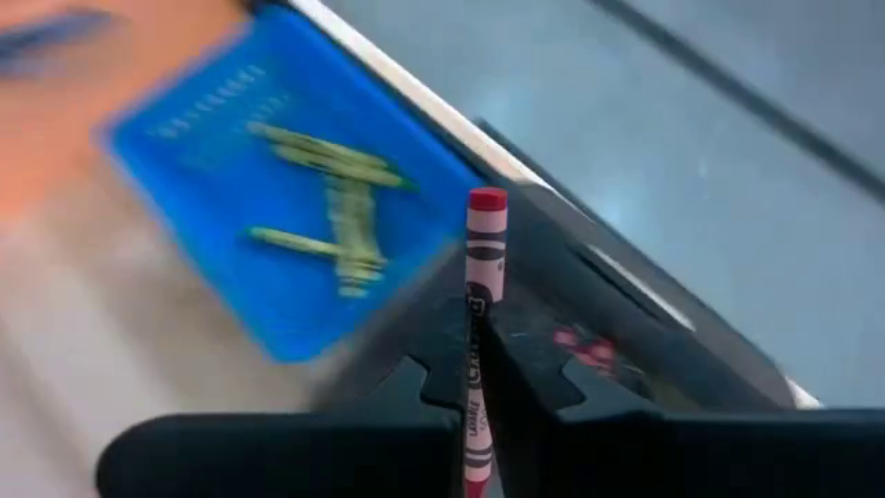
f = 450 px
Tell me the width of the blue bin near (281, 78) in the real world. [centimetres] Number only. 11.7
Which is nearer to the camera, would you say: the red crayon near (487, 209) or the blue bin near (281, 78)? red crayon
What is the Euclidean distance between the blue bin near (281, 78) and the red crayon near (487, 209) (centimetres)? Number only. 20.6
